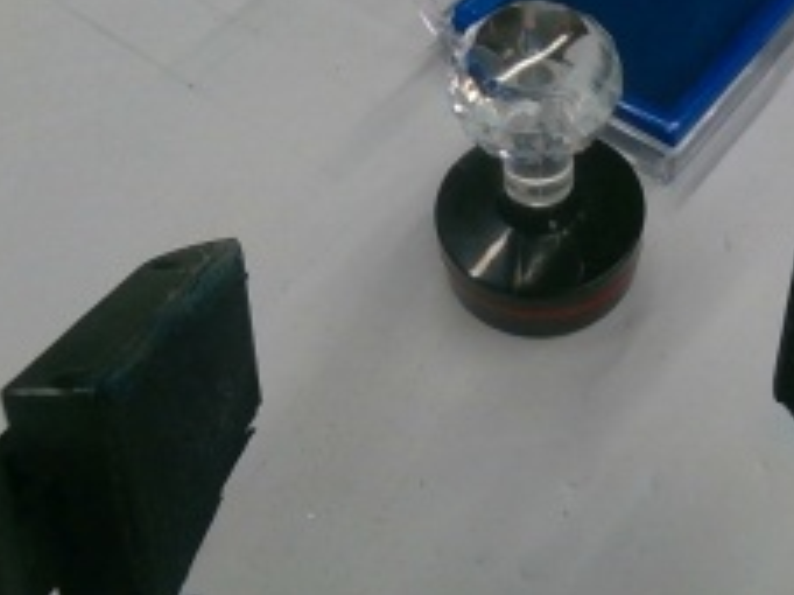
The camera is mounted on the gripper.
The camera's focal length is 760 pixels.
The real width of the faceted crystal knob is roughly 3cm.
The faceted crystal knob sits 14cm from the camera.
